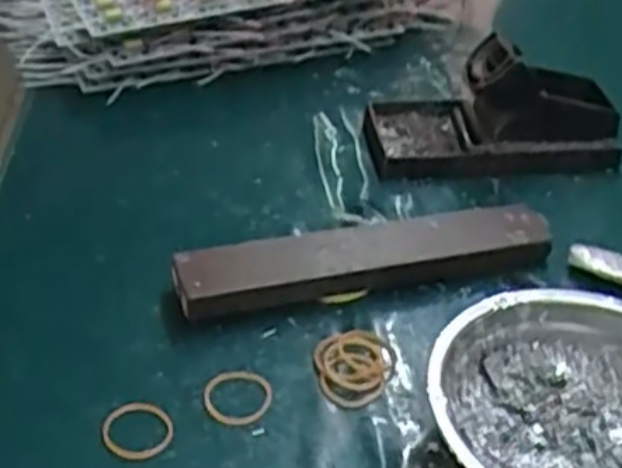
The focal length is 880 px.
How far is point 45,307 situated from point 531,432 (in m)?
0.23

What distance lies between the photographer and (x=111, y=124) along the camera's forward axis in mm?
571

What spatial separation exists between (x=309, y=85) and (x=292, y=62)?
38mm

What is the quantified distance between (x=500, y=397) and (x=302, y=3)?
0.34 meters

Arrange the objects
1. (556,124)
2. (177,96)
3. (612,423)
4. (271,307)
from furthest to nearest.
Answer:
(177,96) > (556,124) > (271,307) > (612,423)

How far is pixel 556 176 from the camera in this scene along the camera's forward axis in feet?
1.79

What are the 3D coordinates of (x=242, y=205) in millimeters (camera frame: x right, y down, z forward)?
(-41, -17, 522)

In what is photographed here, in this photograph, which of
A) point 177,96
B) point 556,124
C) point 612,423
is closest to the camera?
point 612,423

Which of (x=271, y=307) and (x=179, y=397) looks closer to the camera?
(x=179, y=397)

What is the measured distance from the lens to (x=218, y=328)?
0.42 m

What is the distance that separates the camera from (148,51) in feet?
1.93

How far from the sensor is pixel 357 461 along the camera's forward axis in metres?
0.37

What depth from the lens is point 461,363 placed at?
385 mm

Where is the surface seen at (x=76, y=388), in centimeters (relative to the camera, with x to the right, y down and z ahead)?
(-10.5, 6.9, 39.0)

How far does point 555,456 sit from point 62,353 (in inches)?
8.72

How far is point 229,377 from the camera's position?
0.40 metres

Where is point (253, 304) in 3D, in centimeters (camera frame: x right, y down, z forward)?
(-2.8, 3.4, 43.0)

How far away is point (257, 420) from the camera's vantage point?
0.39 m

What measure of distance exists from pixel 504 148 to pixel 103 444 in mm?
302

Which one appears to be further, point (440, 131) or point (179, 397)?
point (440, 131)

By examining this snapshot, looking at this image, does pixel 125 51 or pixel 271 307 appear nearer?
pixel 271 307

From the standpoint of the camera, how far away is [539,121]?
1.766 ft

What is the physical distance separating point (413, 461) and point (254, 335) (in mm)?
97
